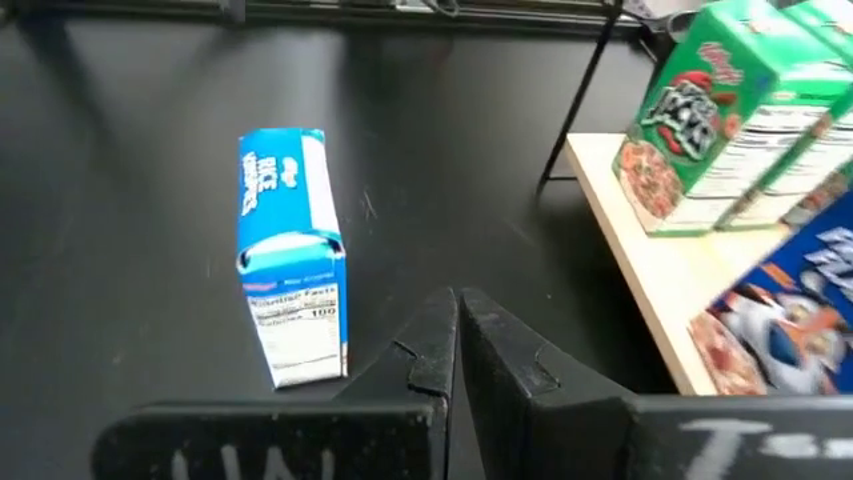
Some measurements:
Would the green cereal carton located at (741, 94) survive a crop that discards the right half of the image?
no
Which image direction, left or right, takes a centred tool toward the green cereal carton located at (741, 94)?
right
